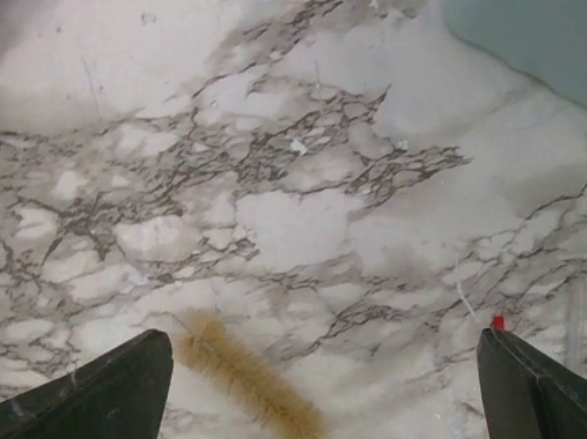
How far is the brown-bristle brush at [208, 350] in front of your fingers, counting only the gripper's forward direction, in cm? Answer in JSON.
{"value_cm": 7.7}
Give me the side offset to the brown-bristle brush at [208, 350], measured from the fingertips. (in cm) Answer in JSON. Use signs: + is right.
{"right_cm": -6.6}
